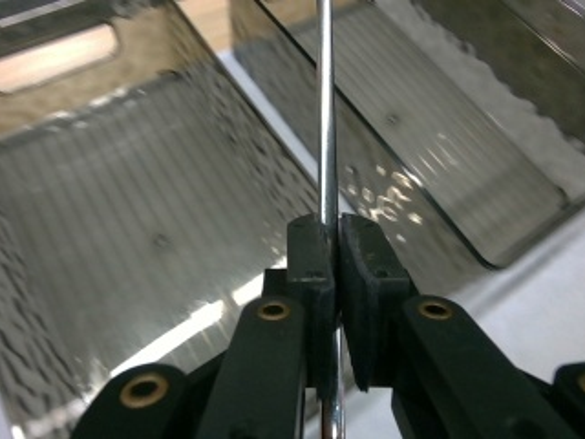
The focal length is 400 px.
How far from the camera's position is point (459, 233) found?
0.191 metres

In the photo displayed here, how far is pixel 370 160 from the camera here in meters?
0.226

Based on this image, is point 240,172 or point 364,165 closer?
point 364,165

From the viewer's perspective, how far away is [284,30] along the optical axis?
23.8 cm

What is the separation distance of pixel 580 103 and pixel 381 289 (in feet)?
0.881

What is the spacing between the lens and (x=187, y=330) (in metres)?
0.232

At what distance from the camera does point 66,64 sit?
26.8 cm

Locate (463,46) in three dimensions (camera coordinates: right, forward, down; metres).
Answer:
(0.136, 0.313, -0.138)

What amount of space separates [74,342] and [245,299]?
0.324ft

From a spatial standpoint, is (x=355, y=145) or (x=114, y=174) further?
(x=114, y=174)

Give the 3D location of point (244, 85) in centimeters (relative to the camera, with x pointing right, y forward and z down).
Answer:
(-3.9, 31.9, -10.8)

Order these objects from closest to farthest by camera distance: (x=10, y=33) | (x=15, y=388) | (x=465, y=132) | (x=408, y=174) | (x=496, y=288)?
1. (x=15, y=388)
2. (x=408, y=174)
3. (x=10, y=33)
4. (x=496, y=288)
5. (x=465, y=132)

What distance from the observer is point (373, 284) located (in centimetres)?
7.3

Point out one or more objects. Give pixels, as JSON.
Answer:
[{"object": "chopstick", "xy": [324, 110]}]

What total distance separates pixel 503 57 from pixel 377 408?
259 millimetres

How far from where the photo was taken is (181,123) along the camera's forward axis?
293mm

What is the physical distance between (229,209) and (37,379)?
139 mm

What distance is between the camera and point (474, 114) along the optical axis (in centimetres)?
32.3
